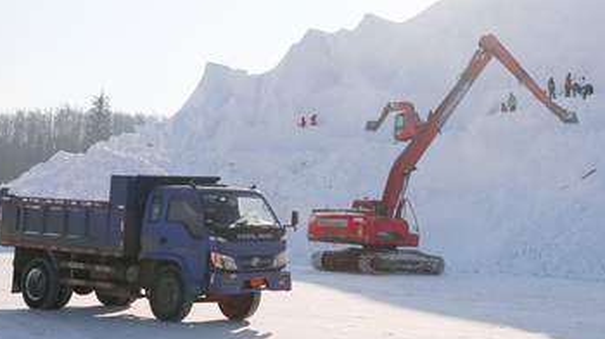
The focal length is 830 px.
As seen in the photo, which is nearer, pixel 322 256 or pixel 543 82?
pixel 322 256

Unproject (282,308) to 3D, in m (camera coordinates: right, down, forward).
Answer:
(-0.40, 2.94, 18.08)

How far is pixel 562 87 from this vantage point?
48.6m

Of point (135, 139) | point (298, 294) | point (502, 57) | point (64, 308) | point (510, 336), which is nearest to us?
point (510, 336)

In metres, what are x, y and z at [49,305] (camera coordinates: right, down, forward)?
(-4.85, 2.60, 16.93)

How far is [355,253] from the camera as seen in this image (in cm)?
2795

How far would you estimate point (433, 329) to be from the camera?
1513 centimetres

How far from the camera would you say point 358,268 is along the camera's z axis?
2767cm

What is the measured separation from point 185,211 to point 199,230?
50cm

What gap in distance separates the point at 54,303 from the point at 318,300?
5978mm

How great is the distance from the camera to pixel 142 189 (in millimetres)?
15918

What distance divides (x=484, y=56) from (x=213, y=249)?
55.4ft

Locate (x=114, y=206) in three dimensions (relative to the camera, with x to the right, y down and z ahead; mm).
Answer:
(-3423, 667, 15871)

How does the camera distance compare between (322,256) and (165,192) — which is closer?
(165,192)

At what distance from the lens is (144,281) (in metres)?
15.7

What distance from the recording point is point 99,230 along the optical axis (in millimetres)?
16149

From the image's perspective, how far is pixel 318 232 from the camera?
28.1m

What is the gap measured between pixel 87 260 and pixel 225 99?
172 ft

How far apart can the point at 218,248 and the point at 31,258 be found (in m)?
4.82

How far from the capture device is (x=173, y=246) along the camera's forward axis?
601 inches

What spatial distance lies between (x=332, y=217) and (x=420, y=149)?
375 centimetres

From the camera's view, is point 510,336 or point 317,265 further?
point 317,265

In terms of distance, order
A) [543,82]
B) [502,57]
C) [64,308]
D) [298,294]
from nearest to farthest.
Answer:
[64,308], [298,294], [502,57], [543,82]
